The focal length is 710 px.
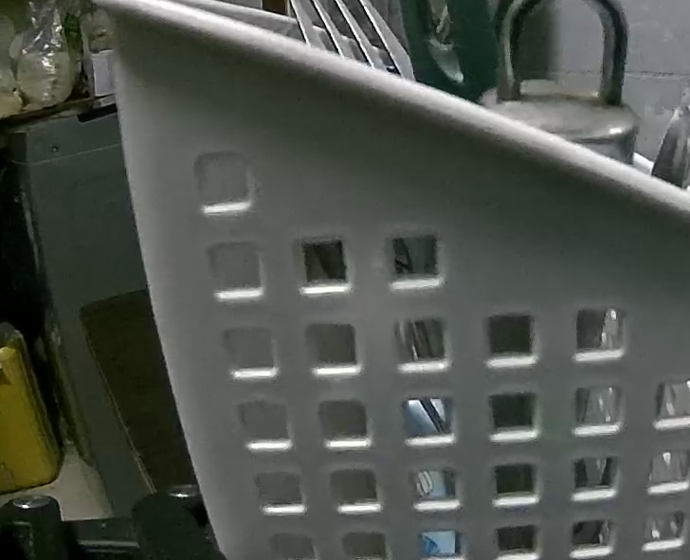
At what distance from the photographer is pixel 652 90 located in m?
0.579

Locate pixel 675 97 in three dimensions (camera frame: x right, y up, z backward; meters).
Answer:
(0.285, 0.164, -0.559)

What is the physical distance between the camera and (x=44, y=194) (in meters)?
1.095

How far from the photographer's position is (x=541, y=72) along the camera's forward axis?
0.704 metres

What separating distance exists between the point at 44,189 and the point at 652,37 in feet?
3.078

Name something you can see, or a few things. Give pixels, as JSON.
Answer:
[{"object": "green handle", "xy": [438, 6]}, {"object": "white perforated basket", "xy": [451, 317]}]

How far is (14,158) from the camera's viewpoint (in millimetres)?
1188

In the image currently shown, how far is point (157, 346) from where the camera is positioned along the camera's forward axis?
46.0 centimetres

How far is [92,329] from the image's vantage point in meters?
0.508

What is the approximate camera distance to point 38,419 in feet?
5.152

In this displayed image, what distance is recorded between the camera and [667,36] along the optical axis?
0.548 metres

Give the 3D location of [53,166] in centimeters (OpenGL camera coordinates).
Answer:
(-48.7, 18.4, -109.1)
